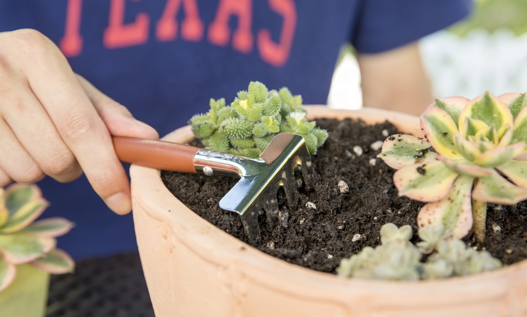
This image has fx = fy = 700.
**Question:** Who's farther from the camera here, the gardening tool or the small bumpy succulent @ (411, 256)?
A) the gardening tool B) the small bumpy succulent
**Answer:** A

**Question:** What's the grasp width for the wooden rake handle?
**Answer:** 1.4 centimetres

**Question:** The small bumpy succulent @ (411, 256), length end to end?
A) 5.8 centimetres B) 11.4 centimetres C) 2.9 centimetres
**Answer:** A

